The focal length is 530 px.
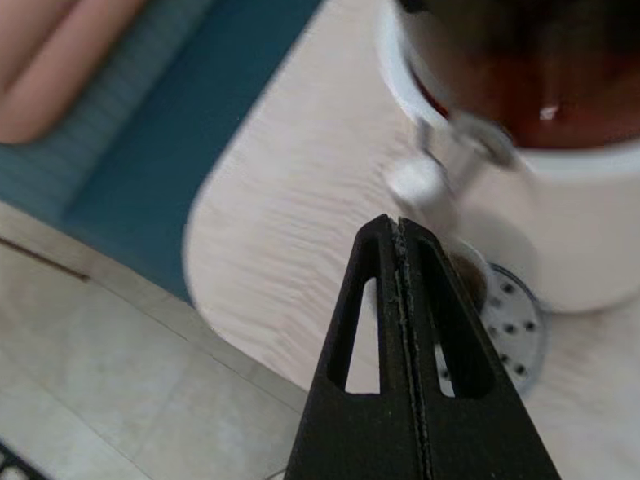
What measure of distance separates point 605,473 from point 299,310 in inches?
11.97

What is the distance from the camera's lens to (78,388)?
1.620 meters

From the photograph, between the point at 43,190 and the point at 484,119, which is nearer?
the point at 484,119

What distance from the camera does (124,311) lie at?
1.664 m

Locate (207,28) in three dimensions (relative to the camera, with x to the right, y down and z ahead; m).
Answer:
(-0.260, -0.491, 1.250)

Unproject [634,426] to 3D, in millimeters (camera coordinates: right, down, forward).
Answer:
(247, 147, 393)

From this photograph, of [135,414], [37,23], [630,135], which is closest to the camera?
[630,135]

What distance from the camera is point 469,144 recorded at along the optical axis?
25.2 centimetres

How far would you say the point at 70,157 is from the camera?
1179mm

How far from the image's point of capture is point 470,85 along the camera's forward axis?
9.17 inches

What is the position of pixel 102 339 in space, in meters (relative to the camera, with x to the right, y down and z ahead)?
(-0.676, 0.311, 1.658)

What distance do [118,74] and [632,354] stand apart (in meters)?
1.145

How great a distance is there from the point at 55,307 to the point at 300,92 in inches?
58.18

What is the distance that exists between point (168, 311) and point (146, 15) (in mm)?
822

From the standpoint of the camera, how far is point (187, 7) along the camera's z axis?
1.263 metres

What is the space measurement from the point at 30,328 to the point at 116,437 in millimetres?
563

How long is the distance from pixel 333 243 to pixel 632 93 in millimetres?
379

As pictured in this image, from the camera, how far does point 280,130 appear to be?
0.642 meters

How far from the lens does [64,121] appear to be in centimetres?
114.3

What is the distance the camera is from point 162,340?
156.5cm

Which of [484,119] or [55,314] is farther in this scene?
[55,314]

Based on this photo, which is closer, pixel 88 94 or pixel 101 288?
pixel 88 94

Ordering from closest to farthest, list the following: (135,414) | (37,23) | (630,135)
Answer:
(630,135)
(37,23)
(135,414)
